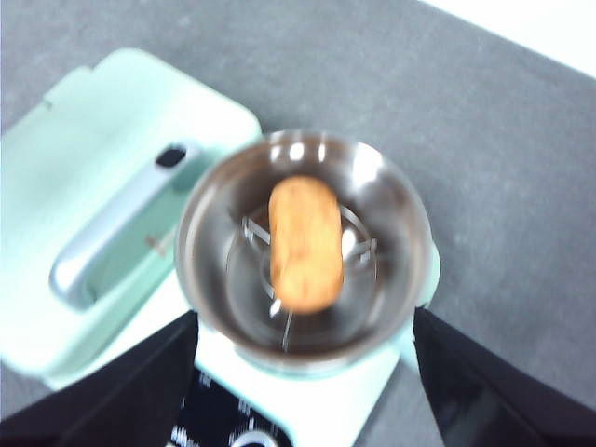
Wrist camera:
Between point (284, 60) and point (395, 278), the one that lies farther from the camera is point (284, 60).
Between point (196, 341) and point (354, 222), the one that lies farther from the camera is point (354, 222).
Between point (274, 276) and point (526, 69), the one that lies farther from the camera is point (526, 69).
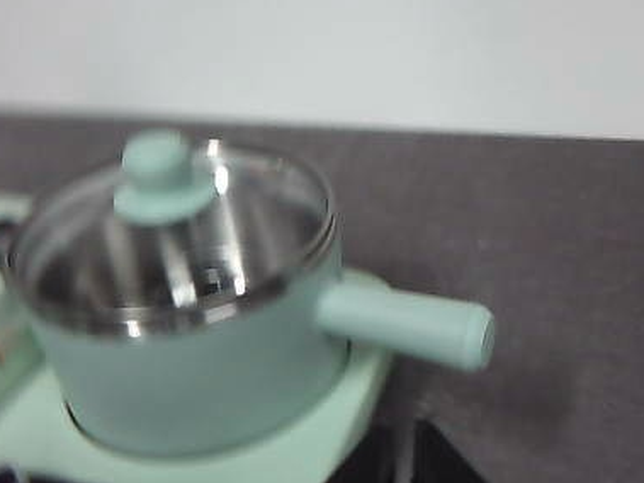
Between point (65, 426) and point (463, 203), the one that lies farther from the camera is point (463, 203).
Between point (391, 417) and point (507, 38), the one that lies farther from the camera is point (507, 38).
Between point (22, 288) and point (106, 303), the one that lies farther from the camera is point (106, 303).
